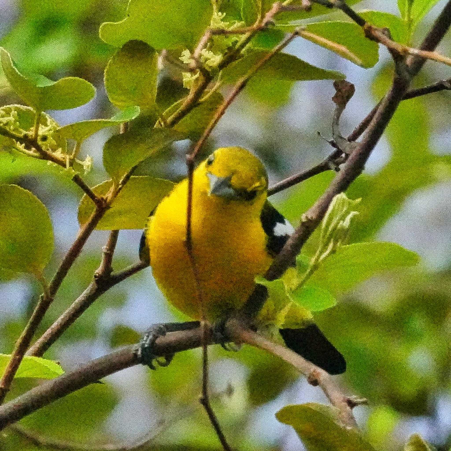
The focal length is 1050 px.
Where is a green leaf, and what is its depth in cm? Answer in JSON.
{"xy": [277, 68], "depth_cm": 39.4}
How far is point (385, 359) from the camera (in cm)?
53.5
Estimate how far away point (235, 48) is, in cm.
37.7
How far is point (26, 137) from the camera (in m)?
0.367
